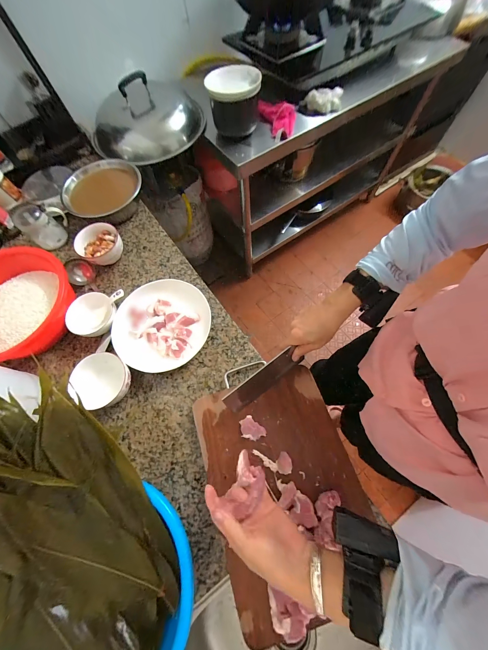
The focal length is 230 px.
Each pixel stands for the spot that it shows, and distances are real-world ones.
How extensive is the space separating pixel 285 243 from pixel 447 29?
3.705ft

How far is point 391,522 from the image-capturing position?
977 millimetres

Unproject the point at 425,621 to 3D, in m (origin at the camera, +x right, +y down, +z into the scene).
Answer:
(0.163, 0.266, 0.205)

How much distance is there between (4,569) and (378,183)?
7.249ft

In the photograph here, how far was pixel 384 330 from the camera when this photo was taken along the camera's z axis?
40.6 centimetres

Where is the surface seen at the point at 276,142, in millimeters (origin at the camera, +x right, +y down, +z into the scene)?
(112, -638, 797)

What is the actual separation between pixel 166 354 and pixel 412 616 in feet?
1.632

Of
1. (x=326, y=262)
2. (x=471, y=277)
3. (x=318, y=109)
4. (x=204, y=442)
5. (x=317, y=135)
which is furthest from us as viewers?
(x=326, y=262)

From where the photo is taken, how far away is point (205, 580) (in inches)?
15.20

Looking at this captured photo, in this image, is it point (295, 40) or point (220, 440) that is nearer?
point (220, 440)

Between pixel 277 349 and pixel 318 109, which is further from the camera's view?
pixel 277 349

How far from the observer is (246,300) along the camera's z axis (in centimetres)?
142.9

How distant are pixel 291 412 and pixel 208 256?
3.932ft

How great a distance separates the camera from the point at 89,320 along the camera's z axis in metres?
0.545

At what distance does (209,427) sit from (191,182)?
1.154m

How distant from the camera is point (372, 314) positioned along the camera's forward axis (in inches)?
15.88

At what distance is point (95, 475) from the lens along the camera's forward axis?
0.336 meters

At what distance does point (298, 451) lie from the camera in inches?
16.77

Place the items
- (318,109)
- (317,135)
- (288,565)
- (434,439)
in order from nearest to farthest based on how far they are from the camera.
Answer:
(288,565), (434,439), (318,109), (317,135)

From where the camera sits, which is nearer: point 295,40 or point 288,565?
point 288,565

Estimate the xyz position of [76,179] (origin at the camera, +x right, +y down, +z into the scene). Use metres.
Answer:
(-0.488, -0.425, 0.666)

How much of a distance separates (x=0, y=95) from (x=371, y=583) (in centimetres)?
183.9

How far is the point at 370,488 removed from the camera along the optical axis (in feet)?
3.488
